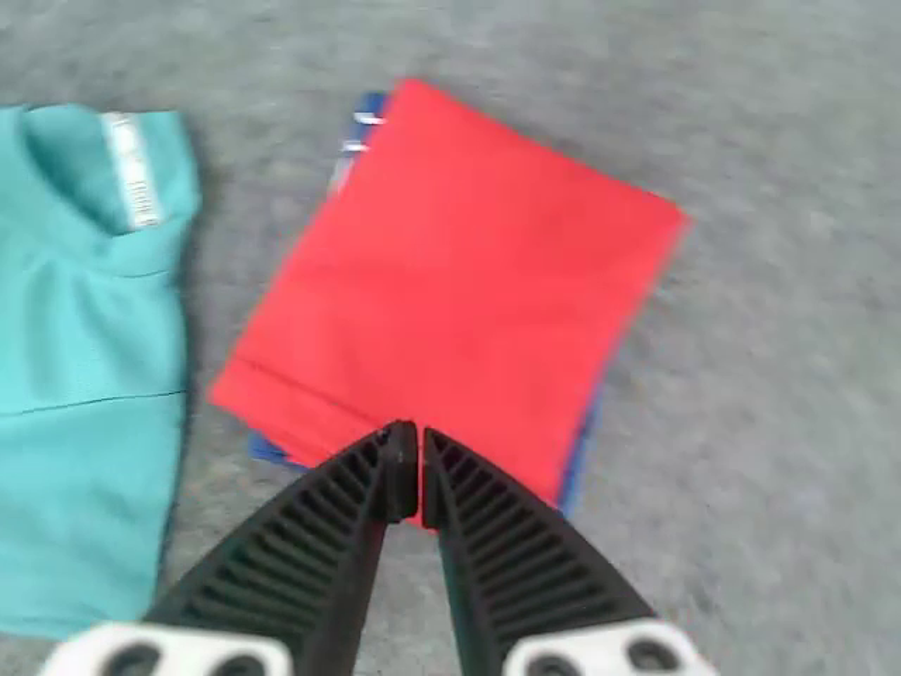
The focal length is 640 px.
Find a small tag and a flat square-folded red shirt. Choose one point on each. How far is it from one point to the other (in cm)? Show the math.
Small tag: at (361, 134), depth ≈ 28.1 cm
Flat square-folded red shirt: at (463, 282), depth ≈ 25.6 cm
Offset in the image plane ≈ 8.0 cm
Depth offset = 28.1 - 25.6 = 2.5 cm
Total distance = √(offset in the image plane² + depth offset²) = √(8.0² + 2.5²) = 8.4 cm
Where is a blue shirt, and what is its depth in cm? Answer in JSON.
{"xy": [275, 452], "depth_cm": 25.5}
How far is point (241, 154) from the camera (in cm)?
28.2
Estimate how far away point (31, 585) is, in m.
0.265
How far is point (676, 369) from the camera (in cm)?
33.1
